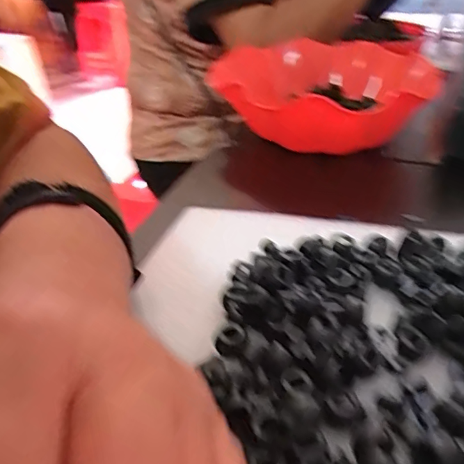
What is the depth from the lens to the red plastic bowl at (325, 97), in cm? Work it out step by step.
Edge pixels: (207, 82), (442, 88)
Real span across the line of sight ≈ 24.3 cm
Span in the image = √((442 − 207)² + (88 − 82)²) = 235 px
Focal length ≈ 460 px
Distance from the camera = focal length × real span / span in the image = 460 × 24.3 / 235 = 47.6 cm
